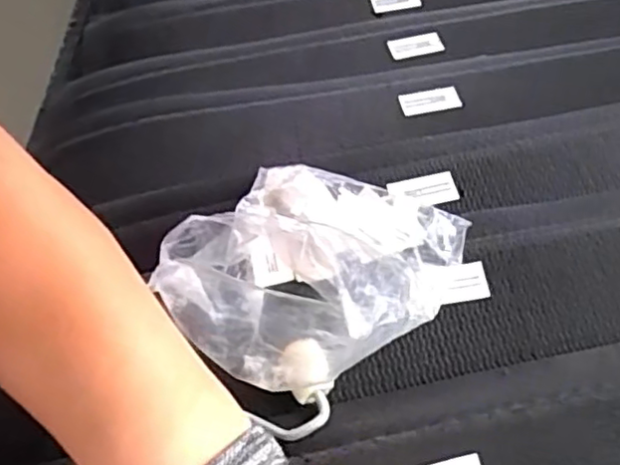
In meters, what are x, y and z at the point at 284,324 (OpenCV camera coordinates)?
(-0.013, 0.053, 0.385)

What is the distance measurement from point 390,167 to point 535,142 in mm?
117

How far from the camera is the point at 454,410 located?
369mm

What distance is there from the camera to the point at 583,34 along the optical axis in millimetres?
583

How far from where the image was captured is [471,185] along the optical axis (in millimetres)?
476

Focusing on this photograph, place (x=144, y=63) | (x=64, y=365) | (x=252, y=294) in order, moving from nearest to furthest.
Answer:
1. (x=64, y=365)
2. (x=252, y=294)
3. (x=144, y=63)

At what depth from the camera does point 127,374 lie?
0.281 m

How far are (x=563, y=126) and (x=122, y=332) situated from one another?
0.369 m

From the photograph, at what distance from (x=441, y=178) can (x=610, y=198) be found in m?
0.124

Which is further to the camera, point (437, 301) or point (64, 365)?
point (437, 301)

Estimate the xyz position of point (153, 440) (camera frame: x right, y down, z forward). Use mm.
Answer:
(-58, 80, 264)

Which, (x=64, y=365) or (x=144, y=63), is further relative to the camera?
(x=144, y=63)

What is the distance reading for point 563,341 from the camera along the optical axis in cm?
39.5

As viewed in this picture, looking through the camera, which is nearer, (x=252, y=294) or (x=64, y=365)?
(x=64, y=365)

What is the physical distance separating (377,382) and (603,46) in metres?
0.391

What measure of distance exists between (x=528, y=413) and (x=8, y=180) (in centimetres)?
29.6

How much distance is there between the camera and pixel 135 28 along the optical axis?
2.184 ft

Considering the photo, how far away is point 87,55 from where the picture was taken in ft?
2.174

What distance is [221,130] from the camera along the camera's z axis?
21.39 inches

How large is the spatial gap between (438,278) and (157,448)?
221 mm

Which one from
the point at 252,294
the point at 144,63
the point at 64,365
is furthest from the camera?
the point at 144,63

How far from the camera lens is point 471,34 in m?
0.600

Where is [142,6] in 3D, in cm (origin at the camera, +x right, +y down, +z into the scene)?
(-16.1, -22.5, 67.8)
